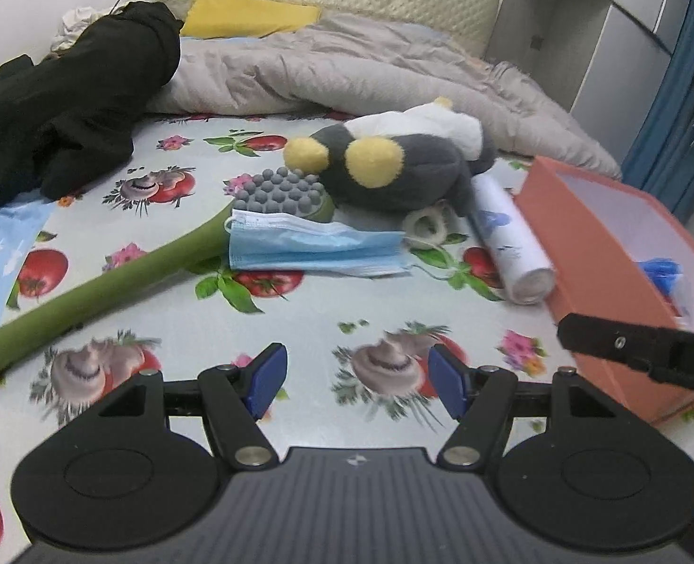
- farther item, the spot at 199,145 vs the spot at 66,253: The spot at 199,145.
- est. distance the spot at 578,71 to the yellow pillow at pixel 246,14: 1.78 meters.
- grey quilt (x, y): 359,71
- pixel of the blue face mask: 311,251
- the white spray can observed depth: 0.36 meters.
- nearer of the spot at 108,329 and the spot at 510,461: The spot at 510,461.
